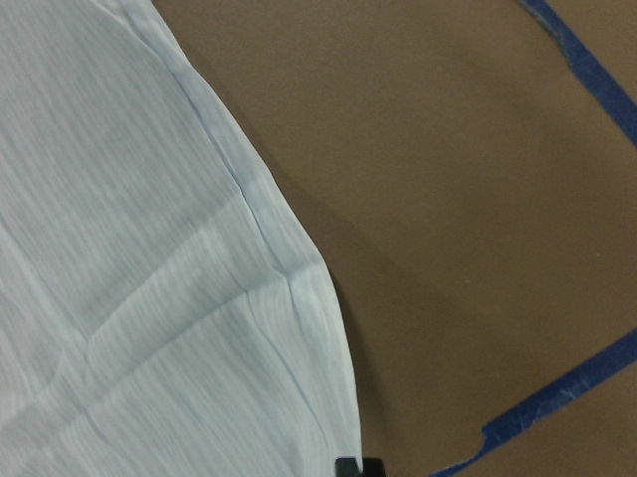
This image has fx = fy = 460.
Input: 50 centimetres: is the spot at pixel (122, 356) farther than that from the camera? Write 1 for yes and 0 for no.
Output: 0
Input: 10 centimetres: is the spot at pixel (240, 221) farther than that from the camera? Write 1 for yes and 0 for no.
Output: 1
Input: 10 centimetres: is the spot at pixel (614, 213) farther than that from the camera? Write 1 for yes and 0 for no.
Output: 1
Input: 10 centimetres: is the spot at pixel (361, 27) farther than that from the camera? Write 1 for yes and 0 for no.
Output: 1
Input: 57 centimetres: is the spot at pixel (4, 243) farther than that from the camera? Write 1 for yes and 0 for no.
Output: 0
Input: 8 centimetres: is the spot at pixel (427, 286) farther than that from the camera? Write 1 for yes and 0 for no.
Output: 1
